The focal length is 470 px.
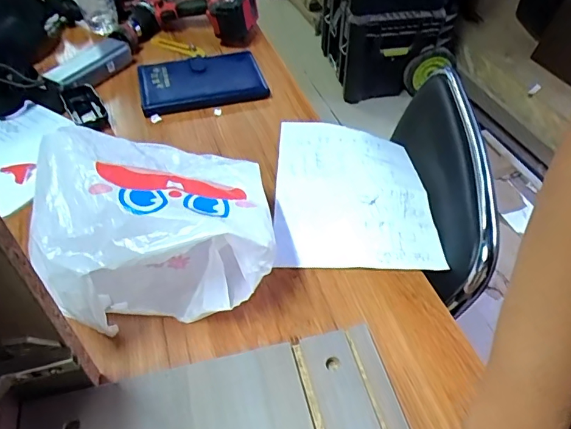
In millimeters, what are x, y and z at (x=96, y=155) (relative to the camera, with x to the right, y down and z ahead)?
(-189, -59, 469)

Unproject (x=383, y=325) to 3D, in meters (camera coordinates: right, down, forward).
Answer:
(0.103, 0.117, 0.495)

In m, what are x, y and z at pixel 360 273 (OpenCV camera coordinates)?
(0.087, 0.068, 0.546)

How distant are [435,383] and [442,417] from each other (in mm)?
32

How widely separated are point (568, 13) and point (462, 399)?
1941 millimetres

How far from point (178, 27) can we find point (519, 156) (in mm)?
1344

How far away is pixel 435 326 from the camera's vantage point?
19.68 inches

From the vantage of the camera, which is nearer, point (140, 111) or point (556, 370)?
point (556, 370)

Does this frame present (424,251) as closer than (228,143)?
Yes

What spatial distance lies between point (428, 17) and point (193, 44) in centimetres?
121.8

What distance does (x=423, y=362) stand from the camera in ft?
1.537

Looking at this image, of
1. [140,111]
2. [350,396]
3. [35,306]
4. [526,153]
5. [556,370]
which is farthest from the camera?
[526,153]

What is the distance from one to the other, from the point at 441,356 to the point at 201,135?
485 millimetres

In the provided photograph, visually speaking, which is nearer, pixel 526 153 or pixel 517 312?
pixel 517 312

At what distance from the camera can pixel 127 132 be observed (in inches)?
29.32

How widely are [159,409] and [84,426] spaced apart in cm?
6.9

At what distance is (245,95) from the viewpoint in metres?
0.782

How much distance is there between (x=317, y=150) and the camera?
705mm

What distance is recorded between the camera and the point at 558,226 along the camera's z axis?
32.8cm

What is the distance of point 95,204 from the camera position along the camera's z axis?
43.0cm

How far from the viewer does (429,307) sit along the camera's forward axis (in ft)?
1.692

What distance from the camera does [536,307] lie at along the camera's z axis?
12.60 inches

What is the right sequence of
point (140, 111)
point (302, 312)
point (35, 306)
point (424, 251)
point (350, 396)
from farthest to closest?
point (140, 111), point (424, 251), point (302, 312), point (350, 396), point (35, 306)
